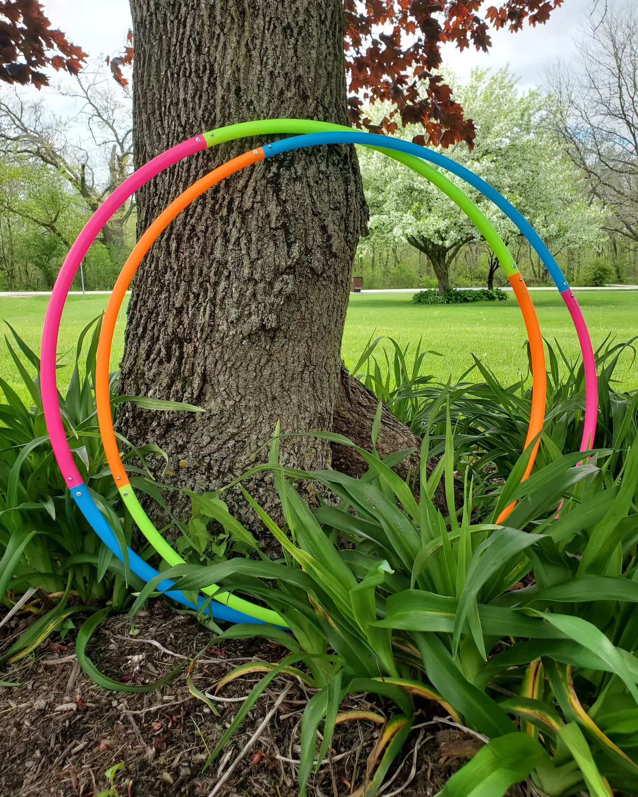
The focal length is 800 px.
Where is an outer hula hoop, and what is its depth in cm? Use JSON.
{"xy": [73, 267], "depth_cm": 138.2}
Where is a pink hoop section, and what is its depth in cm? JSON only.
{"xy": [67, 283], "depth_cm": 137.9}
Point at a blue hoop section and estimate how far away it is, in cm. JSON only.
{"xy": [438, 162], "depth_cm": 153.9}
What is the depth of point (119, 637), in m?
1.417
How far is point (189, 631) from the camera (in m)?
1.428
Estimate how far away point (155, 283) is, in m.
1.594
